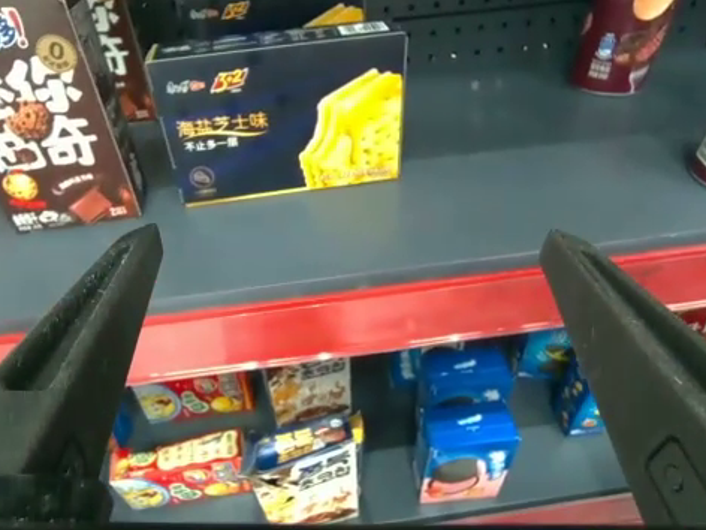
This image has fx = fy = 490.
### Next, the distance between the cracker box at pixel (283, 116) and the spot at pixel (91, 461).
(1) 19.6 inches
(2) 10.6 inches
(2) 10.6 inches

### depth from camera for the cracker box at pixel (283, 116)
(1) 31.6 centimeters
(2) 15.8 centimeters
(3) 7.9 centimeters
(1) 31.6 centimeters

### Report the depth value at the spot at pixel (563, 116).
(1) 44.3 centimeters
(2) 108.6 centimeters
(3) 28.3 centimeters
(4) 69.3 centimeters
(1) 44.3 centimeters

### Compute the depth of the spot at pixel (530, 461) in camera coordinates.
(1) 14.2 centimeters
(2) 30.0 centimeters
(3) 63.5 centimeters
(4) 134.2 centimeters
(3) 63.5 centimeters

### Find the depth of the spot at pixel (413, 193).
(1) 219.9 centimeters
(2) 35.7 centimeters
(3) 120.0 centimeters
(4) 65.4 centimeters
(2) 35.7 centimeters

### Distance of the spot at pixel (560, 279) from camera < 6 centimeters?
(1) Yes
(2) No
(2) No

